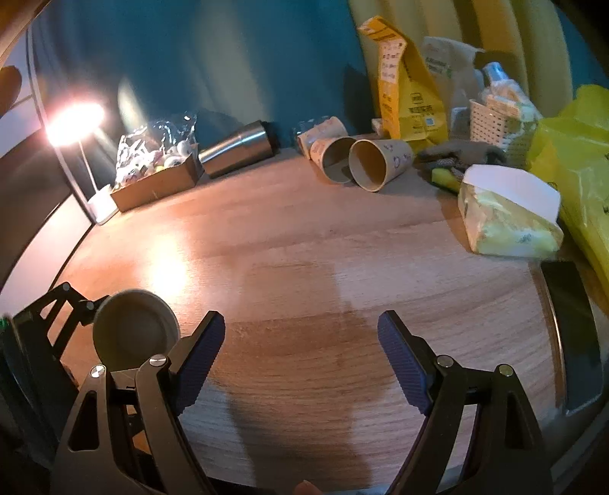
From the lens, the spot at pixel (114,322) is about 14.5 centimeters away.
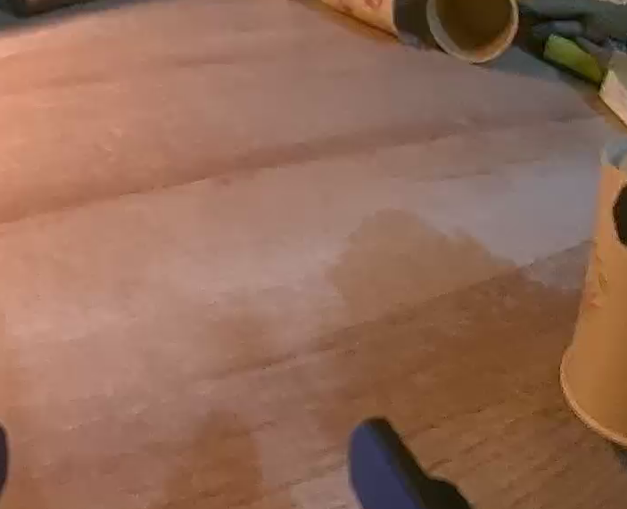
From the lens, the spot at pixel (51,88) is about 28.5 centimeters away.
